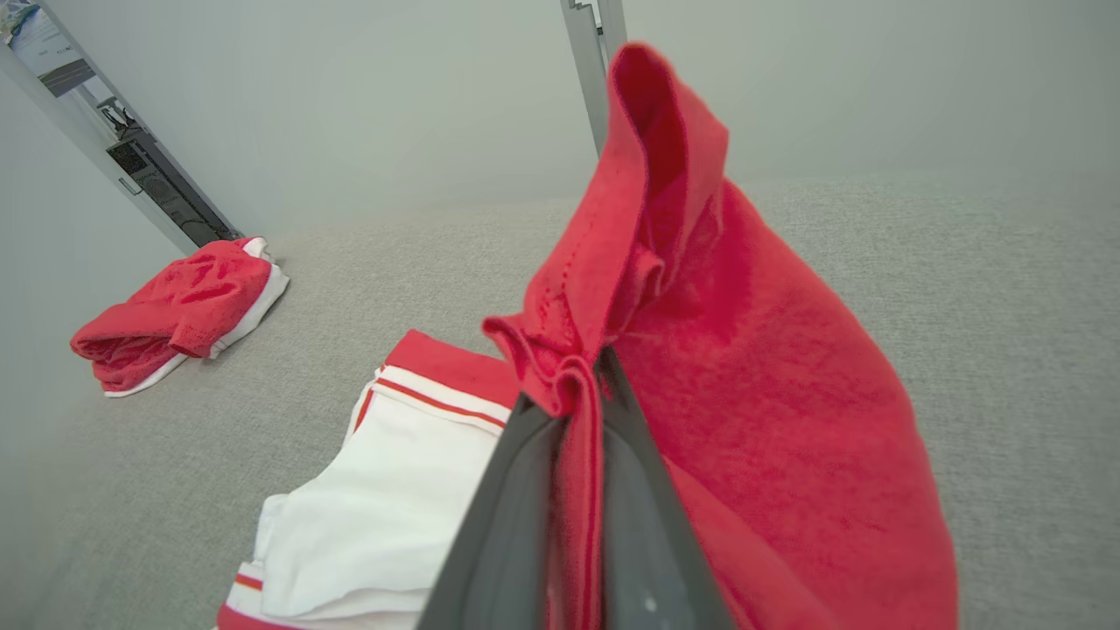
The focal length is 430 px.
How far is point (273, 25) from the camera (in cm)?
68.2
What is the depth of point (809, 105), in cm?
55.2
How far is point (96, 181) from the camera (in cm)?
71.0
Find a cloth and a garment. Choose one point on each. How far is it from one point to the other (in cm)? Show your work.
Cloth: at (199, 304), depth ≈ 35.7 cm
Garment: at (355, 535), depth ≈ 18.2 cm
Difference across the image ≈ 24.0 cm
Depth difference = 35.7 - 18.2 = 17.5 cm
Total distance = √(difference across the image² + depth difference²) = √(24.0² + 17.5²) = 29.7 cm
